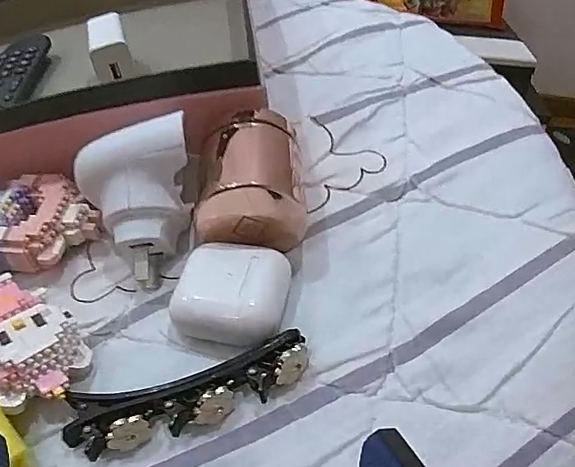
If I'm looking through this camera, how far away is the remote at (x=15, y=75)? 307 mm
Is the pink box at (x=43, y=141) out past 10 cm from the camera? Yes
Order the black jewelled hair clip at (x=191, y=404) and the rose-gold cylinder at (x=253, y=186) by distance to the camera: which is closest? The black jewelled hair clip
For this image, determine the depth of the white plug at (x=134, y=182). 201 mm
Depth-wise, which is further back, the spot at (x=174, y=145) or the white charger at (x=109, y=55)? The white charger at (x=109, y=55)
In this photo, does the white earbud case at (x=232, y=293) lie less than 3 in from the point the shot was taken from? No
